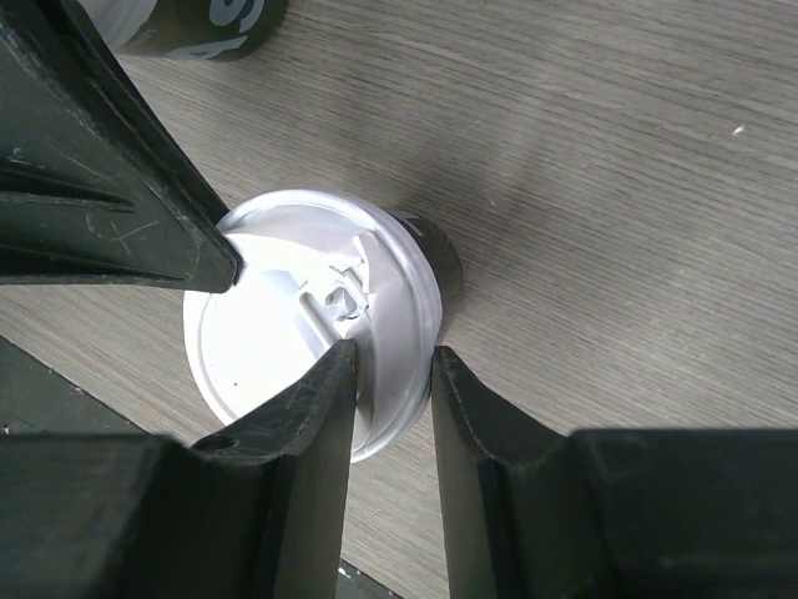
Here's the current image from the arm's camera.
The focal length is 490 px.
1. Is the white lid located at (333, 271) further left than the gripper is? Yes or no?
yes
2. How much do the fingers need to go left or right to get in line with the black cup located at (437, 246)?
18 mm to the right
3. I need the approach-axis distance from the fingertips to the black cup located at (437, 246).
around 69 mm
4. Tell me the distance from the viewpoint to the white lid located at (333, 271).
around 130 mm
